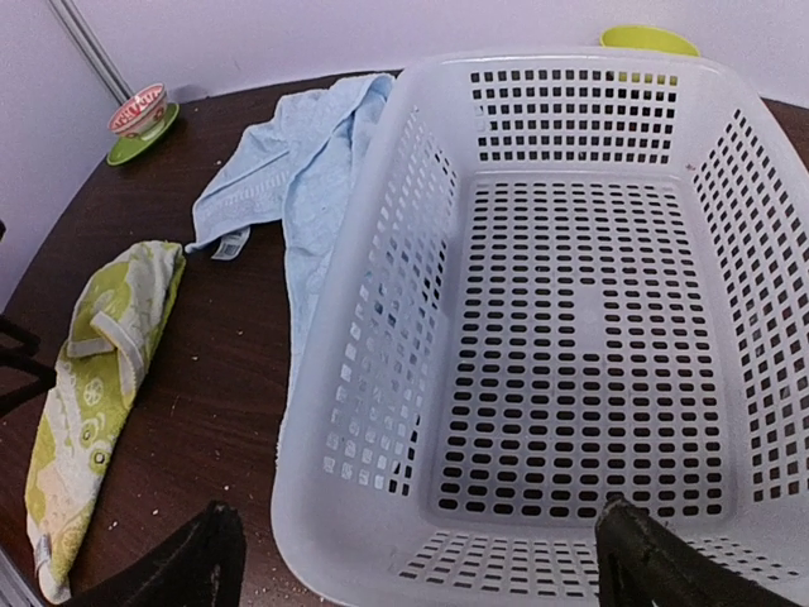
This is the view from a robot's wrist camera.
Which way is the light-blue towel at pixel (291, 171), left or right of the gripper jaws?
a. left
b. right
a.
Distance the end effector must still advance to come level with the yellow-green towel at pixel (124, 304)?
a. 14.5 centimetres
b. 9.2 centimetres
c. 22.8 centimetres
c.
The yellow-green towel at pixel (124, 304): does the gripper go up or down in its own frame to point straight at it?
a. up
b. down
b.
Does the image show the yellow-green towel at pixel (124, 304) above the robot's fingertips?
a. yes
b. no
a.
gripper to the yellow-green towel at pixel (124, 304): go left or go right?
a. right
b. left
b.
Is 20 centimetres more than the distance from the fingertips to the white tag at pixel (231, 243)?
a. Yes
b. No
b.
